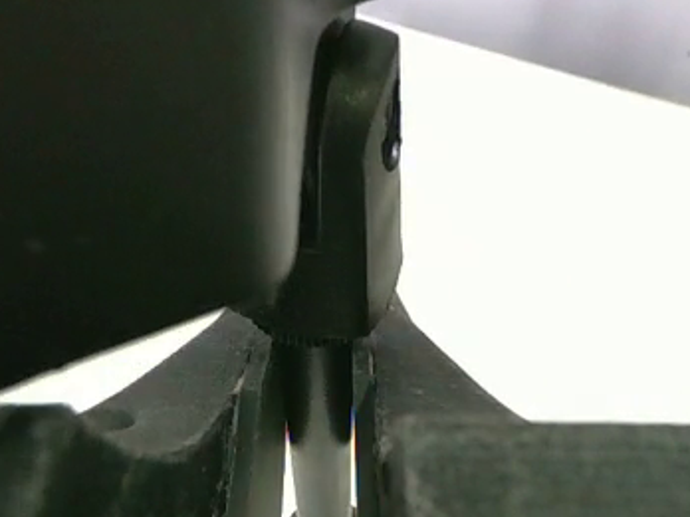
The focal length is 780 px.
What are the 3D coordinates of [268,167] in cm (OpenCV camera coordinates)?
(-0.6, -0.8, 6.5)

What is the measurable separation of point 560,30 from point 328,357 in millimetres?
493

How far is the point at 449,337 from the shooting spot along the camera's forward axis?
1.259 ft

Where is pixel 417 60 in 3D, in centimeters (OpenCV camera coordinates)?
(4.8, -13.3, 50.9)

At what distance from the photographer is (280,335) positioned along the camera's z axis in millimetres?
102

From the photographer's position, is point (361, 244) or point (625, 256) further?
point (625, 256)

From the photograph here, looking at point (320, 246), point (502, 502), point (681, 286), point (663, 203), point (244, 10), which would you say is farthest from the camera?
point (663, 203)

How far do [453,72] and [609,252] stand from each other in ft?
0.534

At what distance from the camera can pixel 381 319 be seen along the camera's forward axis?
112 mm

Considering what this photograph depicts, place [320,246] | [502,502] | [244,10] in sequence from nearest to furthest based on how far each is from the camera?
[502,502], [244,10], [320,246]

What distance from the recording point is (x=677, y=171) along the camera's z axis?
0.460 metres

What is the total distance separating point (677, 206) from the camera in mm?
444

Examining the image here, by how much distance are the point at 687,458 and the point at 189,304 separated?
44 mm

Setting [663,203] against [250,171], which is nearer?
[250,171]

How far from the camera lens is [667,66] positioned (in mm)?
530

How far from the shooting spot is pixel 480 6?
0.541m

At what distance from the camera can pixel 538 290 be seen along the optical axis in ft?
1.325

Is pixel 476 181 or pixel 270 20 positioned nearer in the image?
pixel 270 20

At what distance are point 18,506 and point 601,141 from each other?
47.9 centimetres

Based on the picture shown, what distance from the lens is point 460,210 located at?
433 millimetres

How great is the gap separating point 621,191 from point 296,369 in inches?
15.53

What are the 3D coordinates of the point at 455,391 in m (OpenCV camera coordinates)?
(0.012, 0.014, 0.087)

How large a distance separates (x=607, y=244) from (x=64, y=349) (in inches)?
15.61
